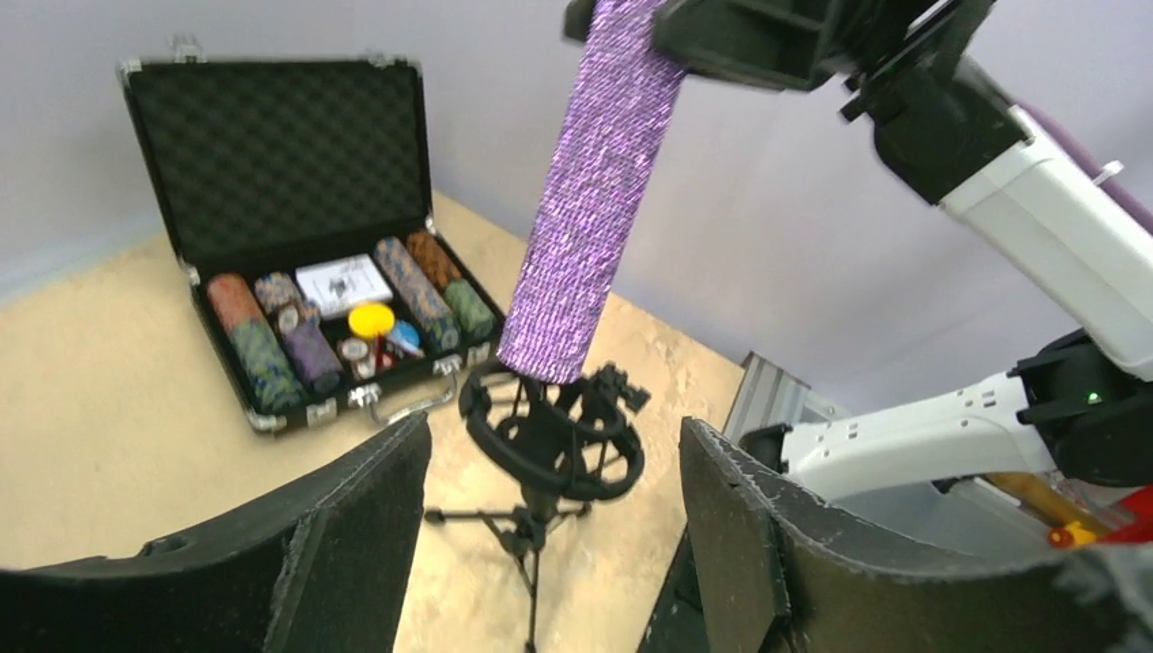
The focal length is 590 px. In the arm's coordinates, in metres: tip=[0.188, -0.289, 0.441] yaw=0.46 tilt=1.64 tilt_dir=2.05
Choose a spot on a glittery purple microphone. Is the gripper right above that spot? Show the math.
Glittery purple microphone: at (626, 87)
Where the gripper would land: below the image
Error right in the image ≈ 0.013 m
Error up in the image ≈ 0.122 m
Image right, in the arm's axes = (cos(yaw), sin(yaw)) = (cos(0.46), sin(0.46)) = (0.896, 0.444)
Image up, in the arm's axes = (-sin(yaw), cos(yaw)) = (-0.444, 0.896)
Move = error right * image right + error up * image up = 0.013 * (0.896, 0.444) + 0.122 * (-0.444, 0.896) = (-0.043, 0.115) m
Goal = tip + move = (0.188, -0.289) + (-0.043, 0.115) = (0.145, -0.174) m
Length of the move = sqrt((-0.043)^2 + 0.115^2) = 0.123 m
Lined up (within 0.02 m)? 0.123 >= 0.02, so no
